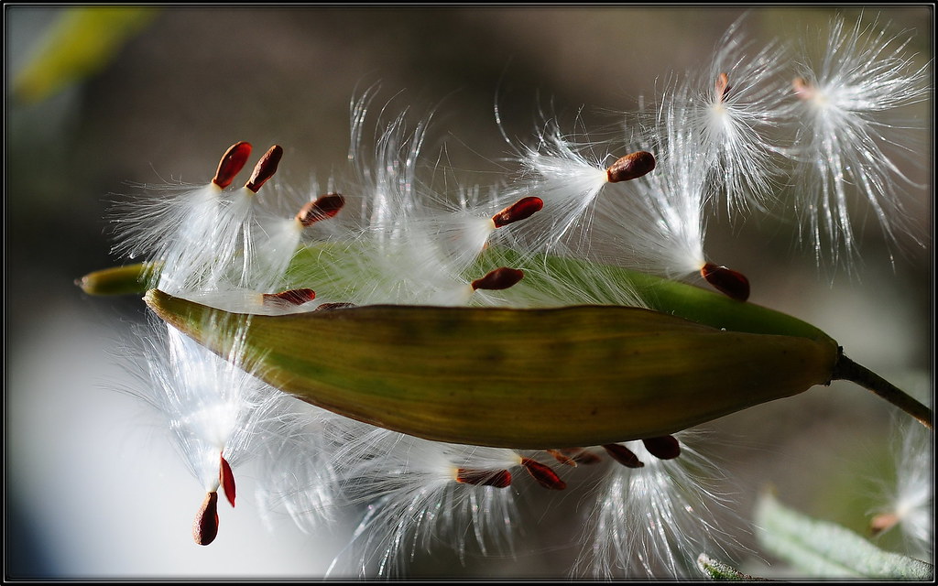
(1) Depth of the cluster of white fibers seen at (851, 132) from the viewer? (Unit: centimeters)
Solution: 11.9
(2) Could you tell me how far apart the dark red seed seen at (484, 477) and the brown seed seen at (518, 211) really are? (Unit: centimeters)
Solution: 3.1
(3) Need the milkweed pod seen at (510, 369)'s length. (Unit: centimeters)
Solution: 6.2
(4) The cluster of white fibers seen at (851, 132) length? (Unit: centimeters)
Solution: 3.0
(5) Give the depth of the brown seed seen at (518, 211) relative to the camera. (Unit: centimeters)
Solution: 10.1
